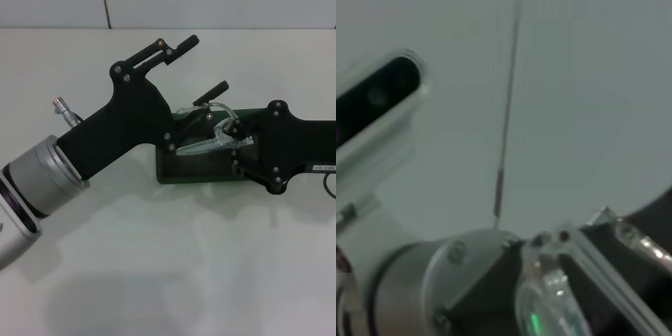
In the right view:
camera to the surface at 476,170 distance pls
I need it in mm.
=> 712 millimetres or so.
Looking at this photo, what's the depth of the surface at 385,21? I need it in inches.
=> Around 27.1 inches.
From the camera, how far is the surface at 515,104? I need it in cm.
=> It's about 70.8 centimetres away.
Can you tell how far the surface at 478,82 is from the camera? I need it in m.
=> Roughly 0.703 metres.
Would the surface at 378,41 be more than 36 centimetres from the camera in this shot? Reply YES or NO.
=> YES
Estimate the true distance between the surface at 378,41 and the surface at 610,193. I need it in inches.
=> Estimated: 9.7 inches.
